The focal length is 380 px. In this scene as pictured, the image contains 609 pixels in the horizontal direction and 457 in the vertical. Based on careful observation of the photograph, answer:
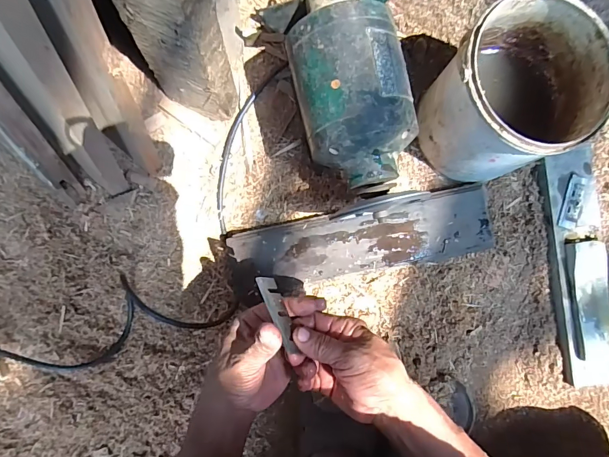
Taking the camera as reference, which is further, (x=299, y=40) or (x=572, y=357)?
(x=572, y=357)

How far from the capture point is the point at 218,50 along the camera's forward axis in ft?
1.609

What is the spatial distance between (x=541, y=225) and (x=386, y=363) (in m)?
0.383

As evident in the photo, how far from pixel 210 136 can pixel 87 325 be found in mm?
321

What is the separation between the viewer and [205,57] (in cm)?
47.1

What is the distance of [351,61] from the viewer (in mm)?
405

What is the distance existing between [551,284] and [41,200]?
30.04 inches

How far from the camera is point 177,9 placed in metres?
0.402

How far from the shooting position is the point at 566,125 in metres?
0.480

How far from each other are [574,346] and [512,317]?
3.62 inches

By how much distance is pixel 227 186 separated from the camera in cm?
58.5

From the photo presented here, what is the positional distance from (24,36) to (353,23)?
0.279 meters

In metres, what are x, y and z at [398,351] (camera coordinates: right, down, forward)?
(0.138, 0.180, 0.534)

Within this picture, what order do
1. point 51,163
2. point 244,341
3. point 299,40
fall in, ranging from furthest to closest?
1. point 51,163
2. point 299,40
3. point 244,341

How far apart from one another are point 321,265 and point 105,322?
0.321m

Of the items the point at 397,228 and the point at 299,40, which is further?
the point at 397,228

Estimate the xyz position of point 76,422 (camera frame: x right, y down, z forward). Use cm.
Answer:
(-31.5, 27.2, 54.8)

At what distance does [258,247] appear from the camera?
21.46 inches

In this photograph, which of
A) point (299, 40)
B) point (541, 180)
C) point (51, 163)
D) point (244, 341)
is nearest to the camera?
point (244, 341)

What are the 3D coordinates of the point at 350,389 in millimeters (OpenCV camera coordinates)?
(43, 149, 340)

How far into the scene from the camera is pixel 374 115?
1.314 feet

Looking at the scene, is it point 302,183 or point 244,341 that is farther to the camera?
point 302,183

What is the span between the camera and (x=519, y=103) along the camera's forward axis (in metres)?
0.530
